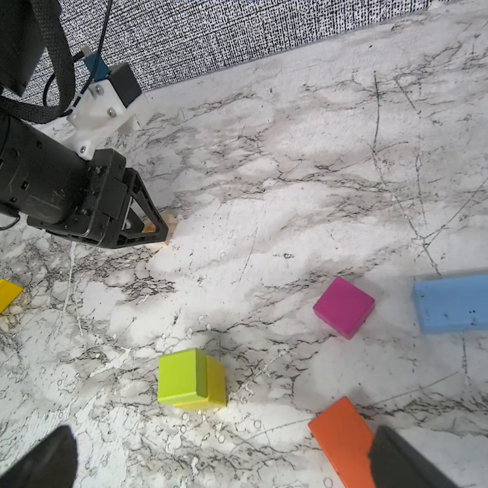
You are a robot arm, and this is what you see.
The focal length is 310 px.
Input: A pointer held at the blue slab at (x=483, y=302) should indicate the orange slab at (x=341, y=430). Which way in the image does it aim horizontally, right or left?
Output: left
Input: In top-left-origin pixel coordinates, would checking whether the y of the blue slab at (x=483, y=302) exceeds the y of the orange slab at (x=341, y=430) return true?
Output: no
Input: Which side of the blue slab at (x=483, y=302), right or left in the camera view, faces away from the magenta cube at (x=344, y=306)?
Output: right
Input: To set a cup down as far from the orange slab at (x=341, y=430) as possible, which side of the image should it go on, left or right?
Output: left
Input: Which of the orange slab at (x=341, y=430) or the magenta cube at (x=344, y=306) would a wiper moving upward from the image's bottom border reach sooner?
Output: the orange slab
